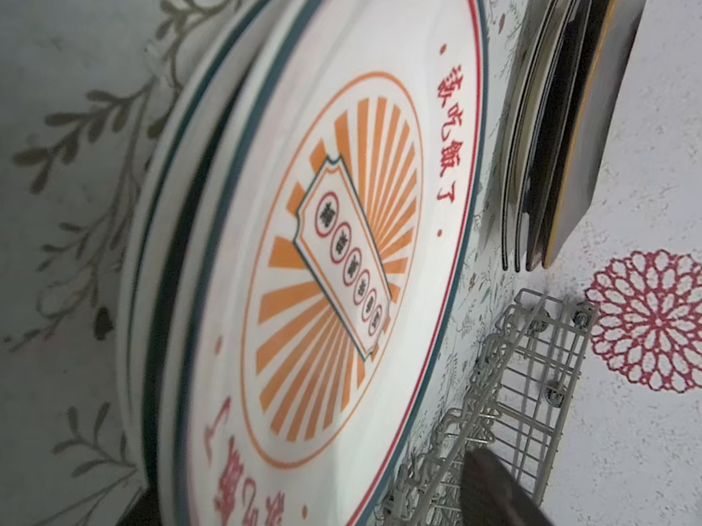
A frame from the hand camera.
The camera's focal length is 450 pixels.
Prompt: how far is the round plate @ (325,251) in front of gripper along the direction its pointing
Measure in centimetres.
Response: 5.5 centimetres.

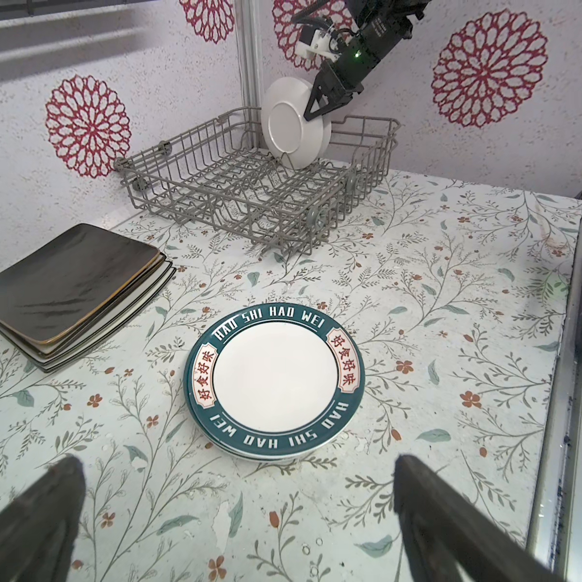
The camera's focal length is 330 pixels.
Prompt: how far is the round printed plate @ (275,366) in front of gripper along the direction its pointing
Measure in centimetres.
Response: 22.5 centimetres.

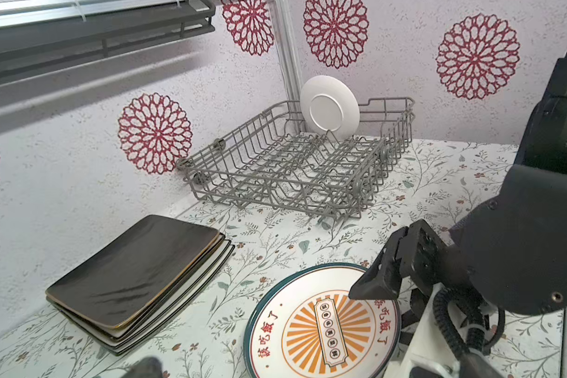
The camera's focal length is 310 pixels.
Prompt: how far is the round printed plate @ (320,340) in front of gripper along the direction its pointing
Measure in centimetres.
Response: 19.5 centimetres.

